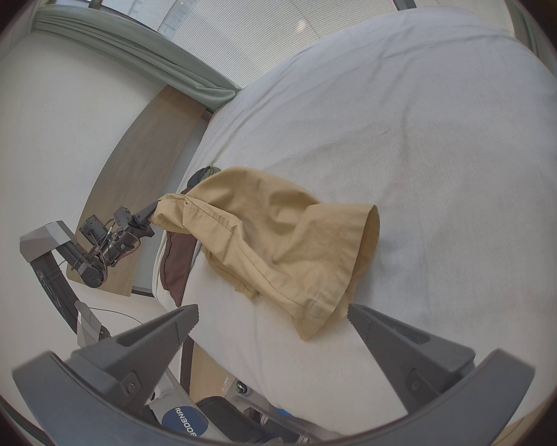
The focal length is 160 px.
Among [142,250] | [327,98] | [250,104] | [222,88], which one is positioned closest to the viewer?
[327,98]

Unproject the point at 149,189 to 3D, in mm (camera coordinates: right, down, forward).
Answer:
(-774, -204, 807)

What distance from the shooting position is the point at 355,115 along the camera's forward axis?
0.899 ft

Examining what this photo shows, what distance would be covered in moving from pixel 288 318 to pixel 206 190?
28.6 centimetres

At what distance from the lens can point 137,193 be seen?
0.747 m

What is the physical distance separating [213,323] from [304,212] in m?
0.327

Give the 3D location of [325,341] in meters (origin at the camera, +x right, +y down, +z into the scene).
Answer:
(0.063, 0.155, 0.182)

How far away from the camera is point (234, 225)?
253mm

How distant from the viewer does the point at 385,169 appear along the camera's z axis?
208 mm

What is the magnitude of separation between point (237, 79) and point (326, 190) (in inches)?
52.60

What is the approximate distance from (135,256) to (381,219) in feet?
3.601

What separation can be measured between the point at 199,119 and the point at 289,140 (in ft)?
3.950

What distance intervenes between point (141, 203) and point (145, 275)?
421mm

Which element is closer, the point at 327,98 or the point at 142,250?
the point at 327,98

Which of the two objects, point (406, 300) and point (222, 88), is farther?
point (222, 88)

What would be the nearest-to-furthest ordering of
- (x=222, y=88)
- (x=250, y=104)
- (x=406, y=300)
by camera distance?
1. (x=406, y=300)
2. (x=250, y=104)
3. (x=222, y=88)

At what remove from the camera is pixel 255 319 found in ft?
0.857

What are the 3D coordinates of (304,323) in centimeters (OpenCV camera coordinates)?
(3.0, 11.3, 16.4)

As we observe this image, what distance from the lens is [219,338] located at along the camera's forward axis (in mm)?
298

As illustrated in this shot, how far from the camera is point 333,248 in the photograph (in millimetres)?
172

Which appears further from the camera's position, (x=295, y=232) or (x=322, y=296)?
(x=295, y=232)

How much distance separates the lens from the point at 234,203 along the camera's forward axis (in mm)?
310

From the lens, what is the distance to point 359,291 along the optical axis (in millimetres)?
181
